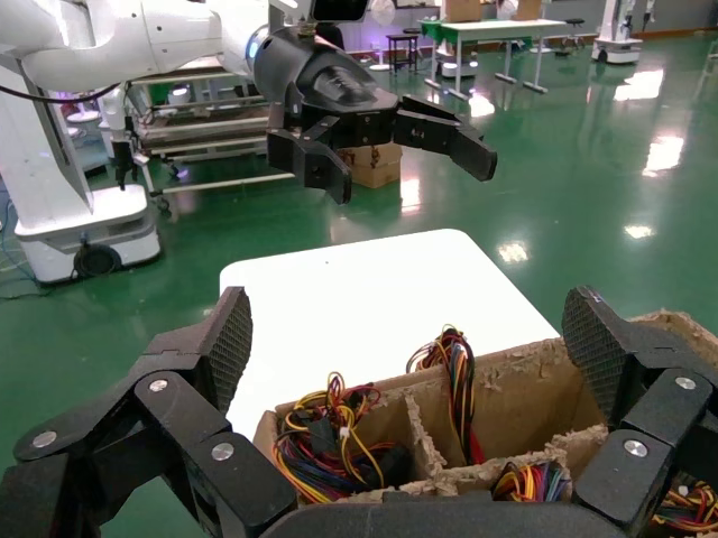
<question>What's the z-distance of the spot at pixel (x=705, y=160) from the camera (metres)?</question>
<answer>2.844</answer>
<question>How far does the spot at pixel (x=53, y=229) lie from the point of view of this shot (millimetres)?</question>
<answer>1901</answer>
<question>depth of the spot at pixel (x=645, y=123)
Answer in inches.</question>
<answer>135.7</answer>
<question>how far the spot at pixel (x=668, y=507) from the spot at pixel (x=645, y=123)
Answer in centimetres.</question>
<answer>382.9</answer>
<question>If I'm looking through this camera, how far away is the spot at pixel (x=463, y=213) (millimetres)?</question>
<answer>2469</answer>
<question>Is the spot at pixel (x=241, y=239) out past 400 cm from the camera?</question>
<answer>nope</answer>
